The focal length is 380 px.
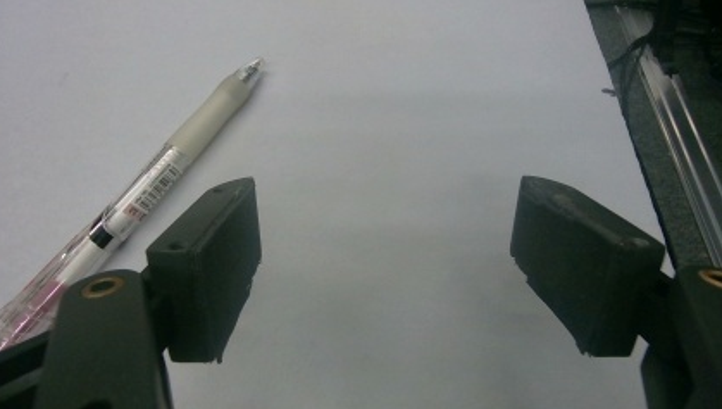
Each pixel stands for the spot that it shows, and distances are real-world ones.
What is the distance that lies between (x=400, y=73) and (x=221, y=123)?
8.0cm

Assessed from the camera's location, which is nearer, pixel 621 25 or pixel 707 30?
pixel 707 30

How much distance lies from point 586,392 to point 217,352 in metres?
0.102

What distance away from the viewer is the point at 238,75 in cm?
15.7

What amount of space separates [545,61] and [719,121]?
1.036 metres

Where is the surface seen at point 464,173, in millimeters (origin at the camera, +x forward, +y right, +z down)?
(141, 39, -12)

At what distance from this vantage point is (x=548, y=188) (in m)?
0.091

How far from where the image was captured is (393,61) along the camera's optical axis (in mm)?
169

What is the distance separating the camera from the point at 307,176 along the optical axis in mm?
145

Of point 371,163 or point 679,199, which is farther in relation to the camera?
point 679,199

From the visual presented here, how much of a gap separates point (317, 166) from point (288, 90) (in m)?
0.043

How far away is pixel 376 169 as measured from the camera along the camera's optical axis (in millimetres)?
144

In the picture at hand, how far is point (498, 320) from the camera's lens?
0.117 metres

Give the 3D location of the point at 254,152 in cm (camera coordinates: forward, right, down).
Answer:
(15.1, -4.3, -2.1)

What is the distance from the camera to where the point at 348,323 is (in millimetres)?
120

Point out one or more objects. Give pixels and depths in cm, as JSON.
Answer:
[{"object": "table", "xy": [371, 168], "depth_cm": 14.5}]

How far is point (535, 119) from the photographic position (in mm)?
150
